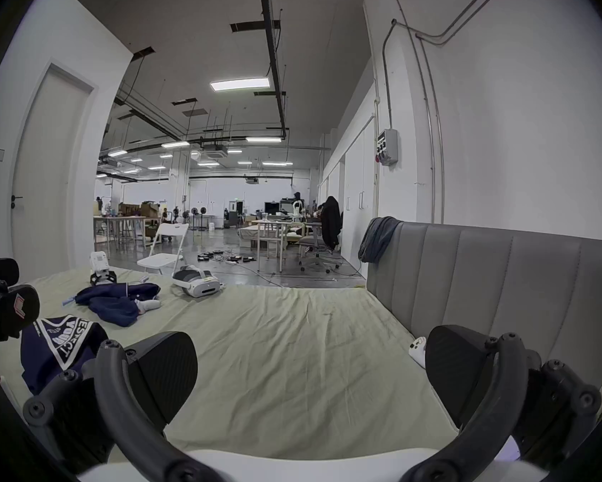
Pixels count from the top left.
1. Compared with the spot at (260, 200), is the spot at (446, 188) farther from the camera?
No.
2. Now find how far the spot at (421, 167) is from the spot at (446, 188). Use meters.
0.33
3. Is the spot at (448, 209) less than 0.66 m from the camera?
No.
